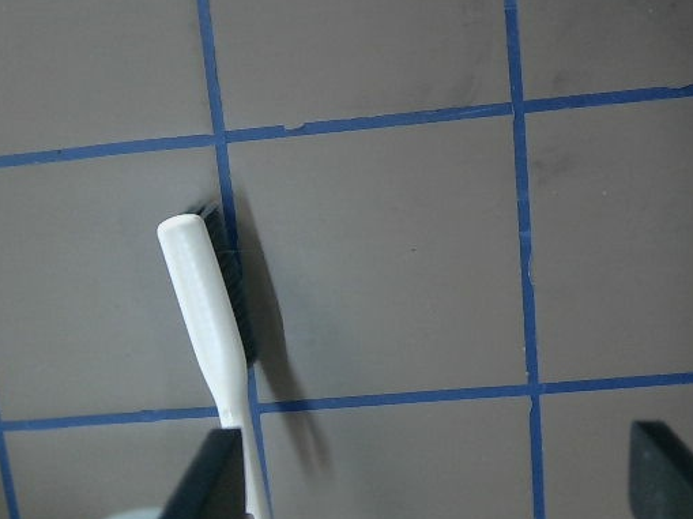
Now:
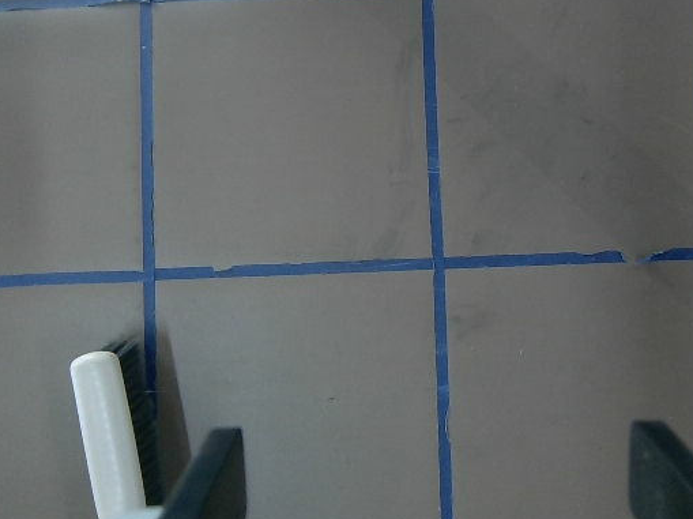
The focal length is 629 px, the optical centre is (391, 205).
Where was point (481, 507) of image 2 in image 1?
[566, 344]
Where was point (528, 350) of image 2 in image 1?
[613, 191]
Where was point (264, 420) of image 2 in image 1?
[349, 273]
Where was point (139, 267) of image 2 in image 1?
[209, 130]
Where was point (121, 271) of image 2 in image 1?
[191, 136]
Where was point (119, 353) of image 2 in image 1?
[202, 215]
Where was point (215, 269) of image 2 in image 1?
[287, 127]
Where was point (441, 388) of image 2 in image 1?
[524, 234]
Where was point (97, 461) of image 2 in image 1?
[196, 318]
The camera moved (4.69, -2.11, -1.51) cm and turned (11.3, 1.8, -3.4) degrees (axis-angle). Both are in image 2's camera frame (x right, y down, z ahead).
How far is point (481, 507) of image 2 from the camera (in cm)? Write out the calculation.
In image 1: (566, 344)
Lens distortion: small
Corrected for the turn = (566, 344) rotated by (-11.3, -1.8, 3.4) degrees = (543, 491)
Shift in x = 543 − 481 = 62 px
Pixels from centre = 543 − 391 = 152 px
Depth = (focal length × move right − pixels from centre × move ahead) / shift = (629 × 4.69 − 152 × (-1.51)) / 62 = (2950.01 − (-229.52)) / 62 = 3179.53 / 62 = 51.3 cm
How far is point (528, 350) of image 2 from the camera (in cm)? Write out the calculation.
In image 1: (613, 191)
Lens distortion: small
Corrected for the turn = (613, 191) rotated by (-11.3, -1.8, 3.4) degrees = (591, 328)
Shift in x = 591 − 528 = 63 px
Pixels from centre = 591 − 391 = 200 px
Depth = (focal length × move right − pixels from centre × move ahead) / shift = (629 × 4.69 − 200 × (-1.51)) / 63 = (2950.01 − (-302)) / 63 = 3252.01 / 63 = 51.6 cm
